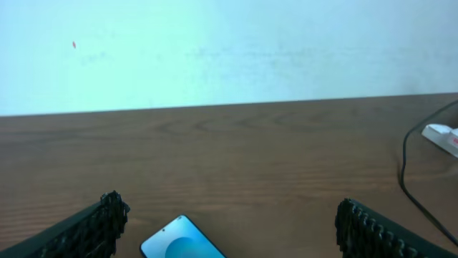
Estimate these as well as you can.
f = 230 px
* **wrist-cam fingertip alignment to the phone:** left 6.9 cm, down 20.0 cm
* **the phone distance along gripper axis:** 14.3 cm
